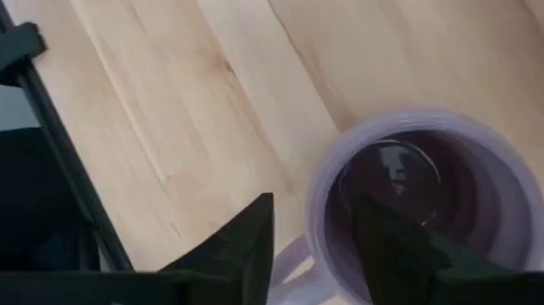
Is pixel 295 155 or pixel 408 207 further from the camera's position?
pixel 295 155

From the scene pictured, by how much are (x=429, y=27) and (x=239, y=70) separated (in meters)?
0.129

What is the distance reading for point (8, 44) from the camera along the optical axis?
270 millimetres

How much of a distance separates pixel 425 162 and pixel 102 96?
0.790 ft

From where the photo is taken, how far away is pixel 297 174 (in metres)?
0.223

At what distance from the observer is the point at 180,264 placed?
0.206 ft

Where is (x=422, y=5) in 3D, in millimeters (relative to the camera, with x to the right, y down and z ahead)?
(97, -95, 200)

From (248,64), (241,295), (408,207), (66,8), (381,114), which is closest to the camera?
(241,295)

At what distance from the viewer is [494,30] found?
0.624ft

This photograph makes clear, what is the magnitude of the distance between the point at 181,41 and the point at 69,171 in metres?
0.142

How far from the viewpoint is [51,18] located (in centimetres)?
26.9

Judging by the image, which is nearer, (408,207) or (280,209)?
(408,207)

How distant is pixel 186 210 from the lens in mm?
245

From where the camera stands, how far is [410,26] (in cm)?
20.2

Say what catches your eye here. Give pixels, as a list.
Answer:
- handle (289, 285)

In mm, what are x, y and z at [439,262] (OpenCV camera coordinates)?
(32, 21, 60)

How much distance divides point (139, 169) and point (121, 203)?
0.104 ft

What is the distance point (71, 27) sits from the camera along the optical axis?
10.40 inches
